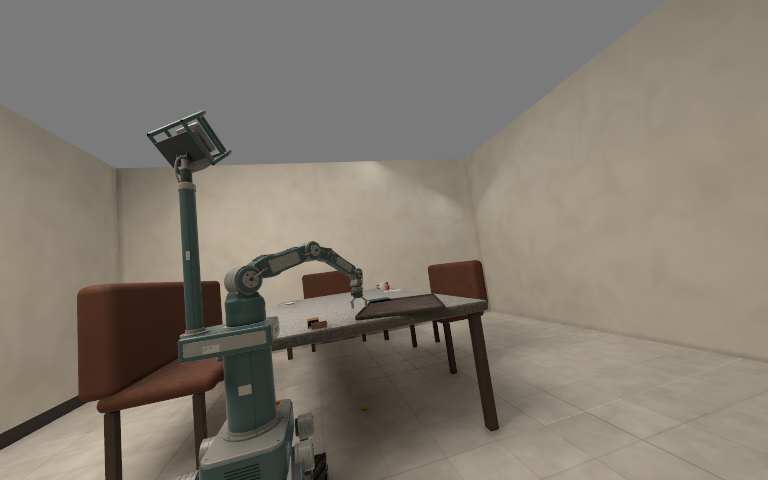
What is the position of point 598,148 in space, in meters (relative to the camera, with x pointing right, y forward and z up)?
(2.195, 2.831, 0.936)

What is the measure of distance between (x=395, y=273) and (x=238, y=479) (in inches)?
146.11

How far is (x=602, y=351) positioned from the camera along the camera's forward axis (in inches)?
96.98

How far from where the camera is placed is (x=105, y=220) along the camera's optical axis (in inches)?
136.14

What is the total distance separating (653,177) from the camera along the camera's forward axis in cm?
241.2

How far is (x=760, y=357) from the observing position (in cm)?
192.7

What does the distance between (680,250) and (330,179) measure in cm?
409.8

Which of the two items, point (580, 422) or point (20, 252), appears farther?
point (20, 252)

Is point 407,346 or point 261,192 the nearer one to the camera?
point 407,346

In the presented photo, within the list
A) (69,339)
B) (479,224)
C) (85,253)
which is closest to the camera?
(69,339)

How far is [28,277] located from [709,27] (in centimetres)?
582.9

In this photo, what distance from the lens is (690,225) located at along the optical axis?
7.251 ft

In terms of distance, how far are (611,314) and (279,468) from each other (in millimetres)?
3348

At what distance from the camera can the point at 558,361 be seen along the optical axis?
2375 millimetres

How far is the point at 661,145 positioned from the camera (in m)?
2.336

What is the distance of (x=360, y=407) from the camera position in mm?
2031

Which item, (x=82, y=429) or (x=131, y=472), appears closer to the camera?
(x=131, y=472)

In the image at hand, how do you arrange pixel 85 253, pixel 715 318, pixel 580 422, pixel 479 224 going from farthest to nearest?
1. pixel 479 224
2. pixel 85 253
3. pixel 715 318
4. pixel 580 422

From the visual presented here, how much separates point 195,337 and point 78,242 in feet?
11.214

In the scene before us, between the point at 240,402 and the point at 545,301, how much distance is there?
379.8 cm

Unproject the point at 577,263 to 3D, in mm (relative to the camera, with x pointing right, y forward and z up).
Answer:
(2226, 3184, -270)

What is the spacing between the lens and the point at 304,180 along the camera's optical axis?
435.2cm

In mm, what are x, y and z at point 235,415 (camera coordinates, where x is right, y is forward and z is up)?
(-526, 980, -622)
